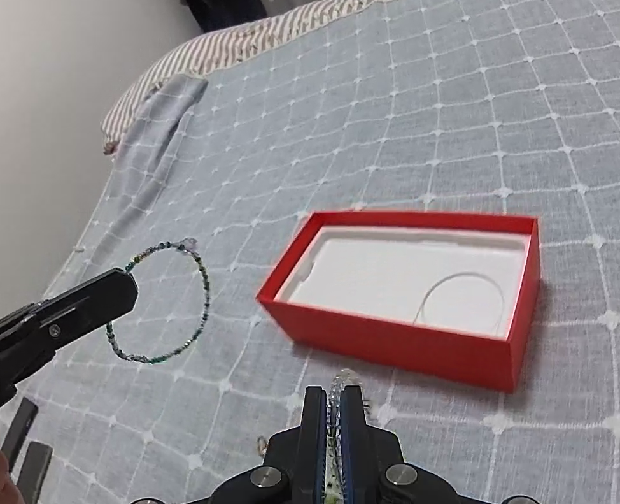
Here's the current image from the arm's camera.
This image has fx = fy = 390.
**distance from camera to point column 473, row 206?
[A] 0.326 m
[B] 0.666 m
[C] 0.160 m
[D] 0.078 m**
[A] 0.326 m

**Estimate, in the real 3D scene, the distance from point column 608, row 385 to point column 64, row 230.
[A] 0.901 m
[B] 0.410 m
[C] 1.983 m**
[C] 1.983 m

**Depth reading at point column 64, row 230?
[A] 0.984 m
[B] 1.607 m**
[B] 1.607 m

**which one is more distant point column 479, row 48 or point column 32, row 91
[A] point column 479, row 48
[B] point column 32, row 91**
[B] point column 32, row 91

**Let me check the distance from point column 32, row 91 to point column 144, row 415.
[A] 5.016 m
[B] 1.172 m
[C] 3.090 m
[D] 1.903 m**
[D] 1.903 m

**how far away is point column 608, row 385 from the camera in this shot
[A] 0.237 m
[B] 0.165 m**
[B] 0.165 m

